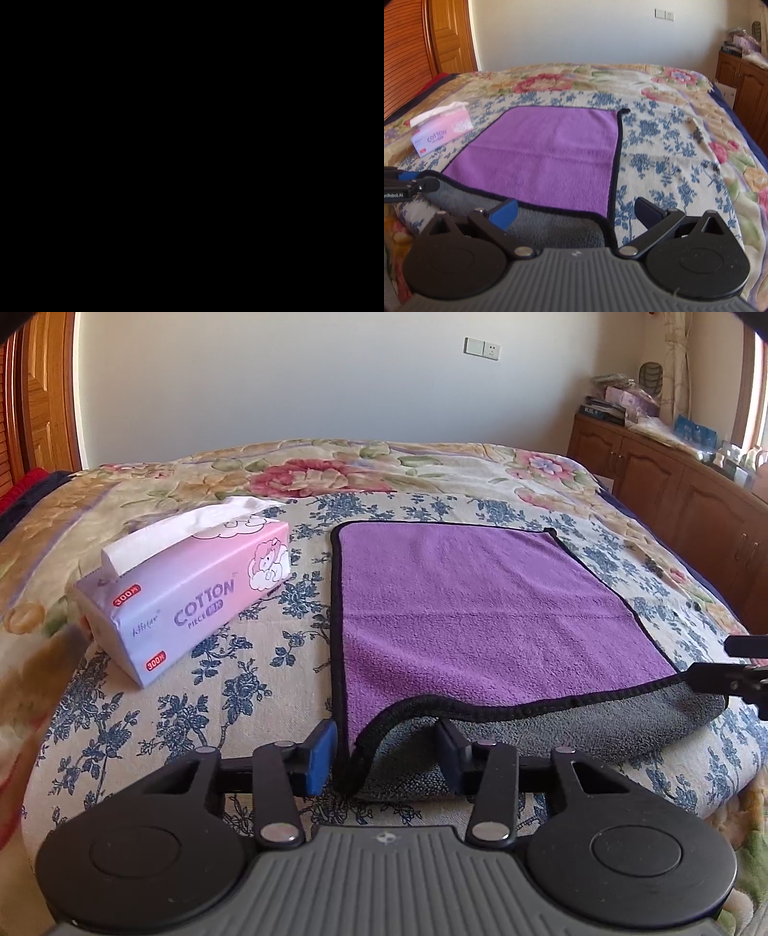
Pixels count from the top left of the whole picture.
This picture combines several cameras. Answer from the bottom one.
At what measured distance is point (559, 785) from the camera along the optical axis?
0.254 ft

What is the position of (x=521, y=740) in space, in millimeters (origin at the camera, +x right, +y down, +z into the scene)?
(65, 47, 161)

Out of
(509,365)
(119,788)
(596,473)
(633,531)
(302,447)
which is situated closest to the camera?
(119,788)

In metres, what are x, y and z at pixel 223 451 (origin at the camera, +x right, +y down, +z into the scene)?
(-0.393, -0.464, 0.706)

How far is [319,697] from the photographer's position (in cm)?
19.6

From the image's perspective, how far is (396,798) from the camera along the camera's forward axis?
139 millimetres

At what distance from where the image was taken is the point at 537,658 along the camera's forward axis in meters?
0.23

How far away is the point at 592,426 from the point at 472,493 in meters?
1.34

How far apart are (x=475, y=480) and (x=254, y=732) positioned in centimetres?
65.8

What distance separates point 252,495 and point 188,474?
230 millimetres

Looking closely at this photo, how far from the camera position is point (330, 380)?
1.17 meters

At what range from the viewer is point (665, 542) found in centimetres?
101.6

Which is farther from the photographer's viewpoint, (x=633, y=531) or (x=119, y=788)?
(x=633, y=531)

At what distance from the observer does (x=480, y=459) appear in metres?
0.74

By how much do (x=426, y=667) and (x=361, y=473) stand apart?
1.752 feet

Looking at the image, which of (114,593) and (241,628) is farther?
(241,628)

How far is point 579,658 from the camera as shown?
0.769ft
